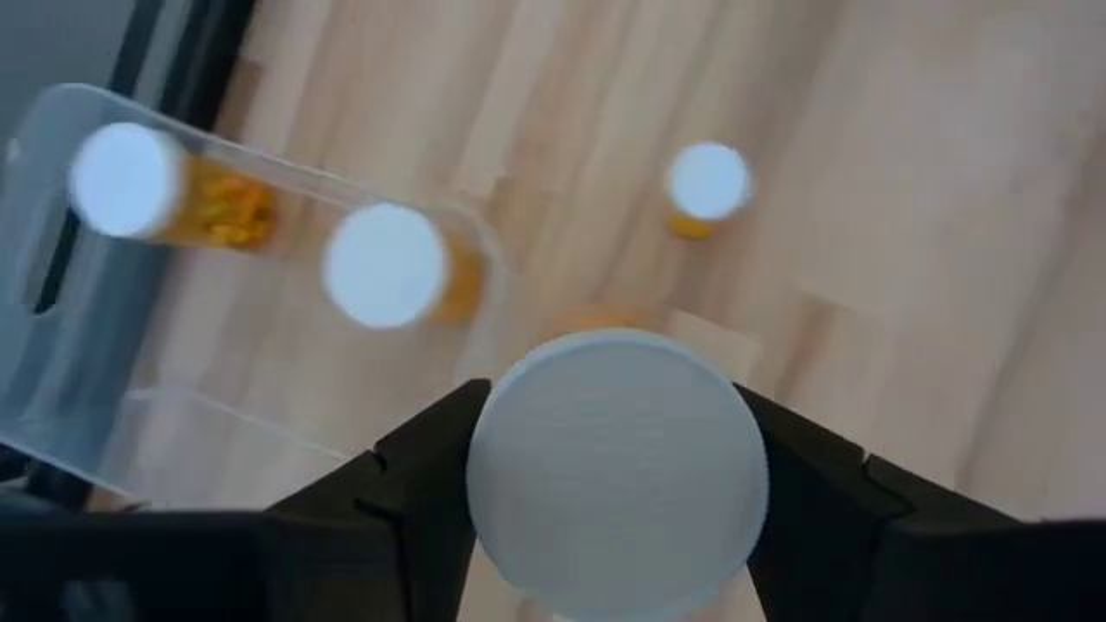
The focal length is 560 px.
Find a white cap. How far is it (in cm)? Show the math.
Location: (616, 476)
Opposite edges: (467, 474), (766, 474)
Size in pixels = 766 - 467 = 299 px
Real size: about 4.2 cm
Distance = focal length * real size / size in pixels = 560 * 4.2 / 299 = 7.9 cm
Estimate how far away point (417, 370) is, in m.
0.266
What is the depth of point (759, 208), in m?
0.232
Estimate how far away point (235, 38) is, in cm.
27.9
